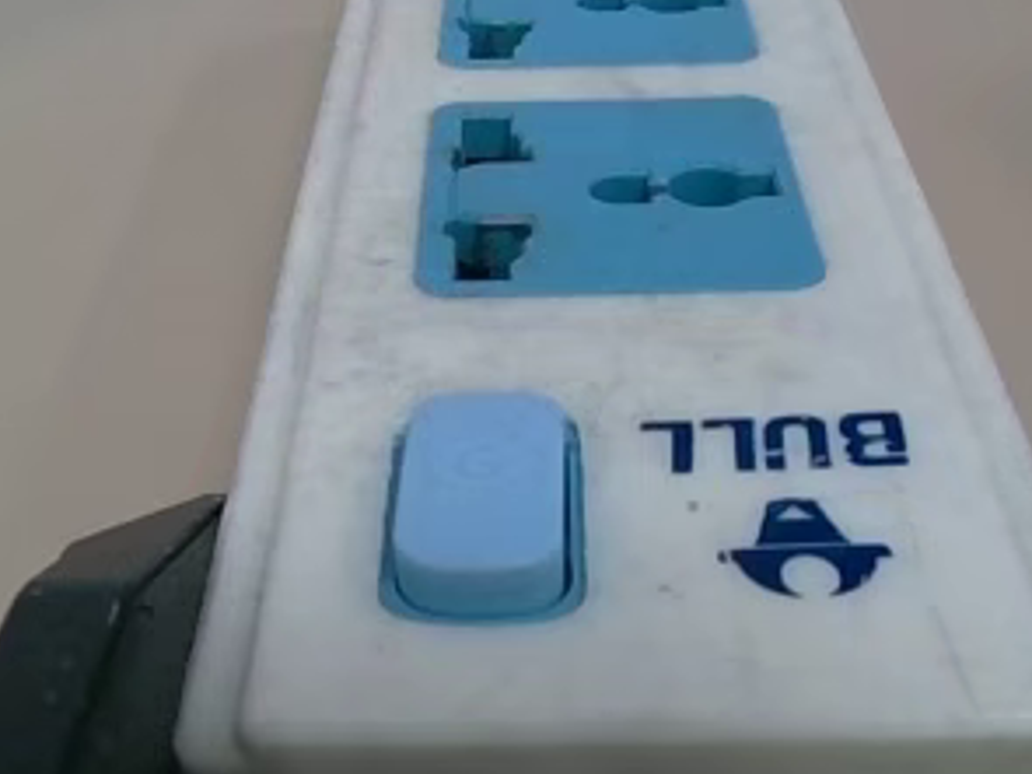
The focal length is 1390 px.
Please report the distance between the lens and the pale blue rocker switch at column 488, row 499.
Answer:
about 0.084 m
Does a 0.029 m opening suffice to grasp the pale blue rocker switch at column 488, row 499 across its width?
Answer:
yes
